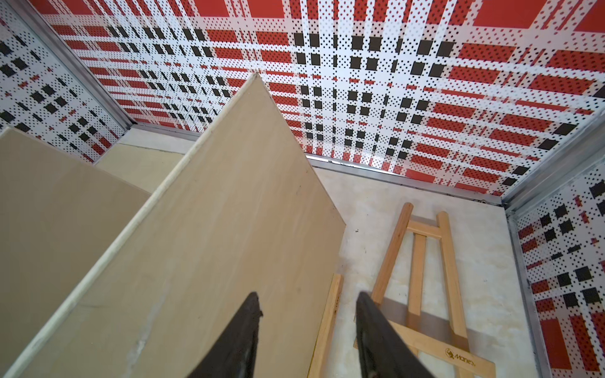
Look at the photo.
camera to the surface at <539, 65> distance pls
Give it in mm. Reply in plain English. Relative to the camera, the surface at <539, 65> sits at a depth of 313 millimetres.
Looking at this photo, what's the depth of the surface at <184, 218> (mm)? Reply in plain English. Along the camera's viewing axis, the surface at <184, 218> is 160 millimetres out.
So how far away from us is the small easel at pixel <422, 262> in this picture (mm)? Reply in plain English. The distance from the camera to the small easel at pixel <422, 262> is 405 millimetres.
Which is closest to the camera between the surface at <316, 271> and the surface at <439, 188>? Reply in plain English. Between the surface at <316, 271> and the surface at <439, 188>, the one more in the foreground is the surface at <316, 271>.
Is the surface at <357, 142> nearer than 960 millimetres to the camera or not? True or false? True.
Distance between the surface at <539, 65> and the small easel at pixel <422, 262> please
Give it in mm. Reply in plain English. The small easel at pixel <422, 262> lies at a distance from the surface at <539, 65> of about 340 millimetres.
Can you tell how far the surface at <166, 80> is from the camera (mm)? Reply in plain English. From where the picture was taken, the surface at <166, 80> is about 594 millimetres away.
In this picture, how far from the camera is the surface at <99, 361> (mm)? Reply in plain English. In camera coordinates, the surface at <99, 361> has a depth of 120 millimetres.
